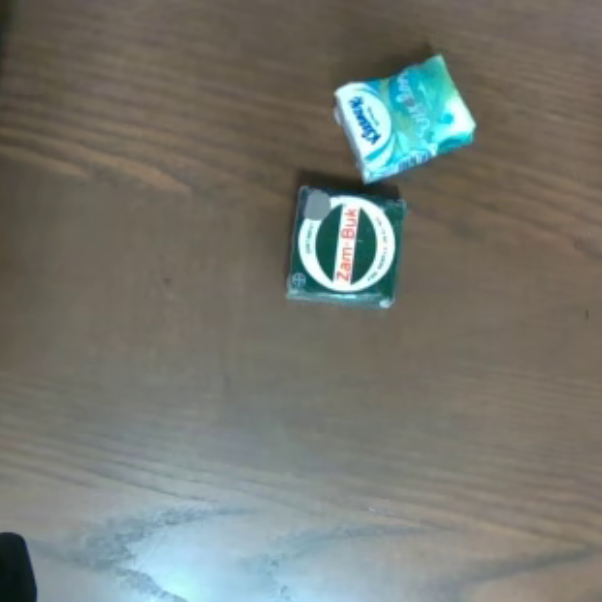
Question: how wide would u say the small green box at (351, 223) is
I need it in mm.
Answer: 61 mm

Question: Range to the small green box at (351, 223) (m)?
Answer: 0.363 m

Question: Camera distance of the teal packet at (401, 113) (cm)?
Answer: 35.8 cm

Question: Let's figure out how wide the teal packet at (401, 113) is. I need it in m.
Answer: 0.069 m

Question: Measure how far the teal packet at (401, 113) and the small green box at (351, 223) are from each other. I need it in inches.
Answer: 2.7 in

